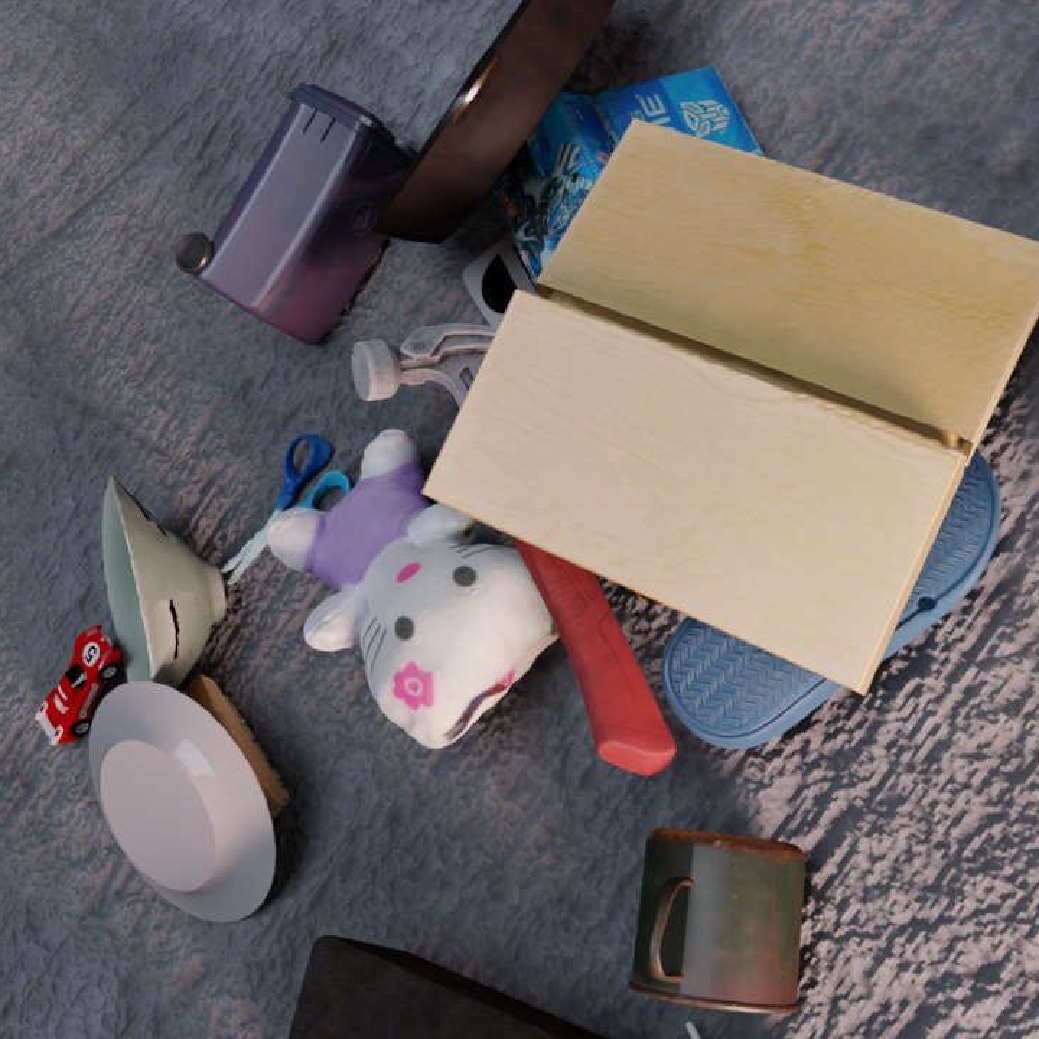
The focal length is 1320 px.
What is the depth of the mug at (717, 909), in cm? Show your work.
Opposite edges: (717, 833), (717, 1010)
Real span ≈ 8.9 cm
Apparent span = 1010 - 833 = 177 px
Depth = focal length × real span / apparent span = 1320 × 8.9 / 177 = 66.4 cm
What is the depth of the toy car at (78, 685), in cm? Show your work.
Opposite edges: (107, 636), (51, 743)
Real span ≈ 8.9 cm
Apparent span = √((107 - 51)² + (743 - 636)²) = 121 px
Depth = focal length × real span / apparent span = 1320 × 8.9 / 121 = 97.1 cm
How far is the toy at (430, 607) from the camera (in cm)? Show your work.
Opposite edges: (279, 513), (477, 722)
Real span ≈ 17.7 cm
Apparent span = √((477 - 279)² + (722 - 513)²) = 288 px
Depth = focal length × real span / apparent span = 1320 × 17.7 / 288 = 81.1 cm
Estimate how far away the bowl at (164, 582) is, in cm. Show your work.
Opposite edges: (113, 477), (139, 681)
Real span ≈ 14.4 cm
Apparent span = √((139 - 113)² + (681 - 477)²) = 206 px
Depth = focal length × real span / apparent span = 1320 × 14.4 / 206 = 92.3 cm
